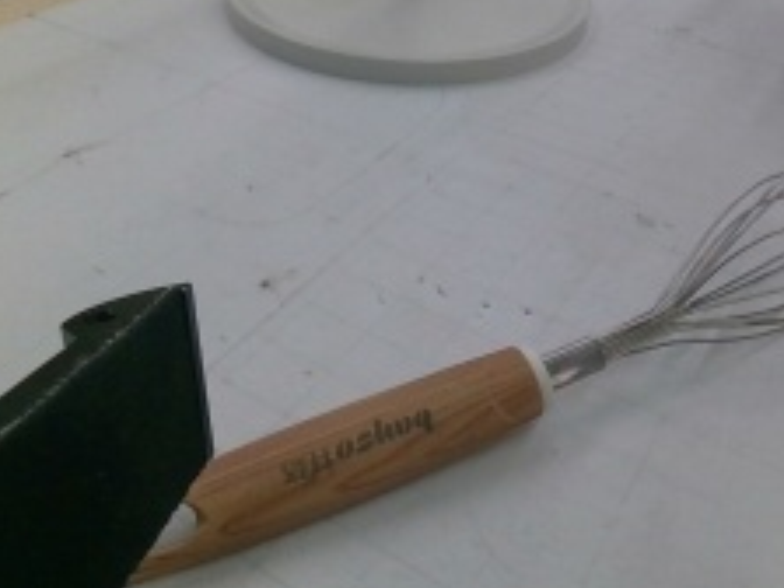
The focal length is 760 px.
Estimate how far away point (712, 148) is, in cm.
36.0
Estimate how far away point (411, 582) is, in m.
0.18
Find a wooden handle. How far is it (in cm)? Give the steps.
Location: (348, 456)
Endpoints: (196, 515), (542, 381)
Size in the image = sqrt((542 - 196)**2 + (515 - 381)**2) = 371 px
Real size ~ 9.4 cm
Distance from the camera = focal length * real size / size in the image = 760 * 9.4 / 371 = 19.3 cm
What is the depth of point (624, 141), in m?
0.36
